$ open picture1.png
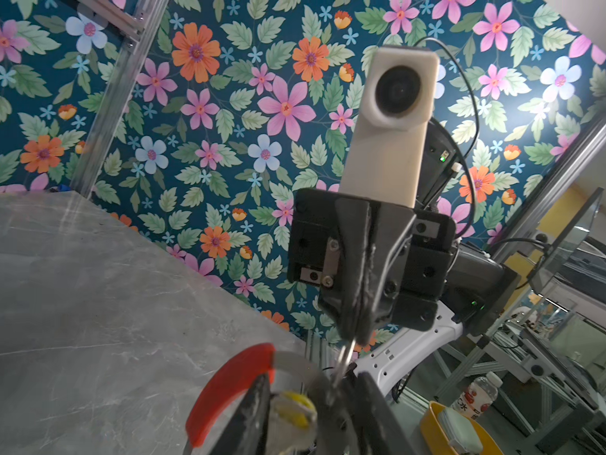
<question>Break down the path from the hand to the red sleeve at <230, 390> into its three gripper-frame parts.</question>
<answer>left 1.3 inches, down 0.6 inches and forward 0.4 inches</answer>
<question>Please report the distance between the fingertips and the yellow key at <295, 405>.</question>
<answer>0.7 inches</answer>
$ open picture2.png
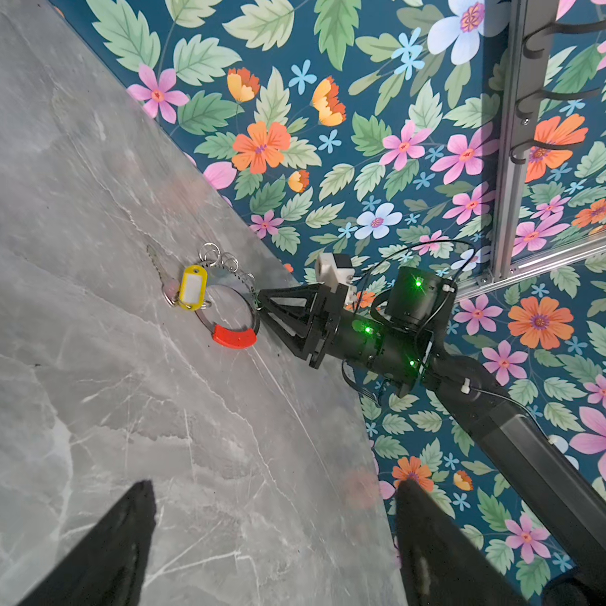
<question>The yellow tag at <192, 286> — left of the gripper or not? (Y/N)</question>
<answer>Y</answer>
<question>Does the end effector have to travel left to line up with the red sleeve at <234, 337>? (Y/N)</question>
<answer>Y</answer>
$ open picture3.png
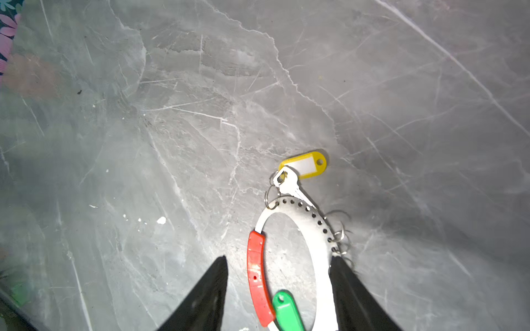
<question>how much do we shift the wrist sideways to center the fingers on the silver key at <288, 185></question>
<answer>right 0.5 inches</answer>
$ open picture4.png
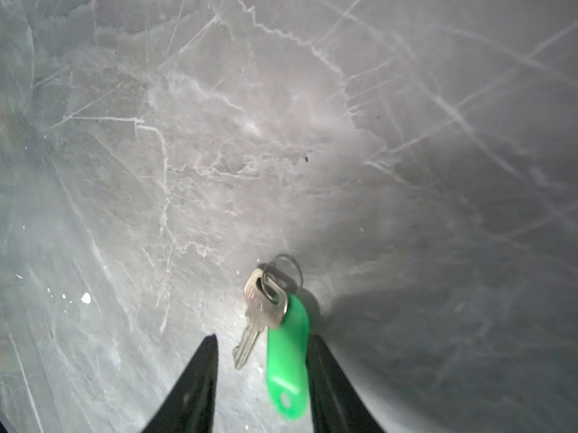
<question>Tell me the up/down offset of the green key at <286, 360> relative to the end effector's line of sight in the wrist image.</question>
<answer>down 0.5 inches</answer>
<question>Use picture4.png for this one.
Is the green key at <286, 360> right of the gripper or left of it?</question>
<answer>right</answer>
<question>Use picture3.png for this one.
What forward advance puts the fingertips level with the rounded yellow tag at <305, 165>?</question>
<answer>3.9 inches</answer>
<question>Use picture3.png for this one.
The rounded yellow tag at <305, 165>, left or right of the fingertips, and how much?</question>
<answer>right 1.2 inches</answer>
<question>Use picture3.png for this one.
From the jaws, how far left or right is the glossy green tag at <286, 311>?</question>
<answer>right 0.4 inches</answer>
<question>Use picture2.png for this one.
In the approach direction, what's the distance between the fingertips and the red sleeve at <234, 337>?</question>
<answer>9.9 inches</answer>
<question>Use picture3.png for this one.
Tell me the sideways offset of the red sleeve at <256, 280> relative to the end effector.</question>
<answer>left 0.8 inches</answer>
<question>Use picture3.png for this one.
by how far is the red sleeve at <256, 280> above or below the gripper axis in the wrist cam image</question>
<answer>down 3.8 inches</answer>
